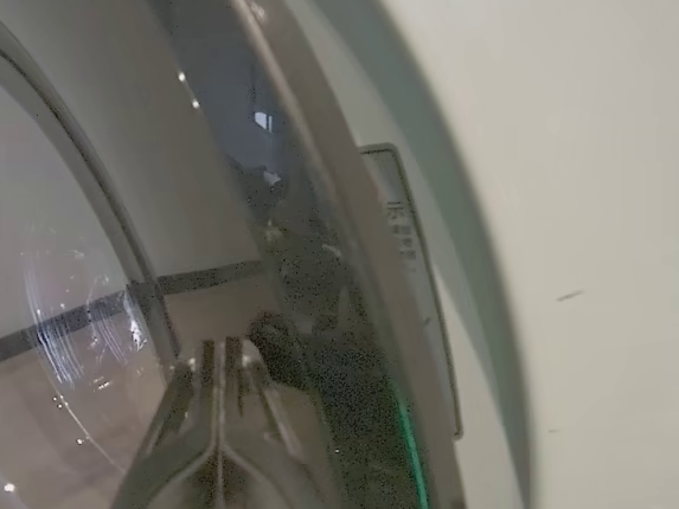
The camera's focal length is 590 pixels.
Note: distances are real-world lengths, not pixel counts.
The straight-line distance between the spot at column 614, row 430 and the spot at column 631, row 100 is 57 millimetres.
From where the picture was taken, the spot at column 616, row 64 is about 96 millimetres away.
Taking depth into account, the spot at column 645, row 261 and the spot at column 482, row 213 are 25 millimetres apart.
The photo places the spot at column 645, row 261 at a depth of 102 millimetres.
